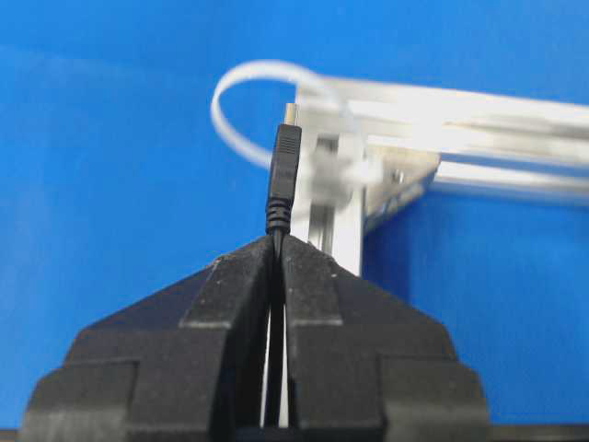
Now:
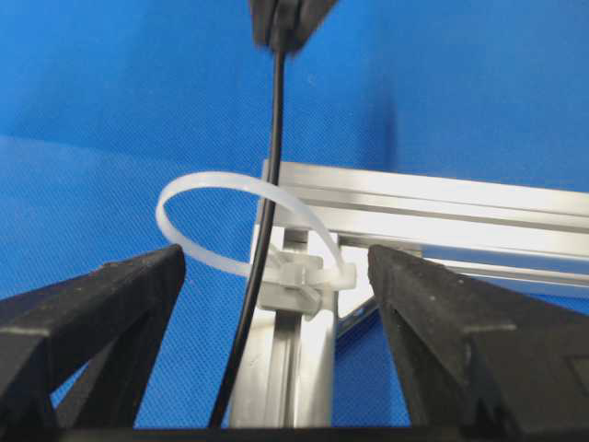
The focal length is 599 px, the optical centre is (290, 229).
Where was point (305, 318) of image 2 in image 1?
[337, 209]
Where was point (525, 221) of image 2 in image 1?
[532, 132]
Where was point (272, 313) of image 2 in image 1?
[308, 204]
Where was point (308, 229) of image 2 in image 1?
[339, 137]
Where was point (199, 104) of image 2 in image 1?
[233, 37]
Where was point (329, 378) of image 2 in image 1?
[358, 260]
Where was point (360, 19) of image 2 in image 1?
out of view
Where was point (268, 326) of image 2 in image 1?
[304, 216]
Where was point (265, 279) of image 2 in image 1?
[301, 177]
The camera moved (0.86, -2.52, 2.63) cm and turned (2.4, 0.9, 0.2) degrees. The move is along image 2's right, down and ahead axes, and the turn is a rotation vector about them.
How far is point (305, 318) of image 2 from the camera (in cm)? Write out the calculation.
Same point in image 1: (337, 209)
Lens distortion: small
Without the rotation = (337, 209) rotated by (-2.4, -0.9, -0.2) degrees = (327, 234)
Shift in y = 234 − 318 = -84 px
Pixels from centre = 234 − 229 = 5 px
Depth = (focal length × move down − pixels from centre × move ahead) / shift = (599 × (-2.52) − 5 × 2.63) / (-84) = (-1509.48 − 13.15) / (-84) = -1522.63 / (-84) = 18.1 cm
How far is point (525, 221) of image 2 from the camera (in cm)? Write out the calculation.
Same point in image 1: (532, 132)
Lens distortion: small
Without the rotation = (532, 132) rotated by (-2.4, -0.9, -0.2) degrees = (519, 157)
Shift in y = 157 − 221 = -64 px
Pixels from centre = 157 − 229 = -72 px
Depth = (focal length × move down − pixels from centre × move ahead) / shift = (599 × (-2.52) − (-72) × 2.63) / (-64) = (-1509.48 − (-189.36)) / (-64) = -1320.12 / (-64) = 20.6 cm
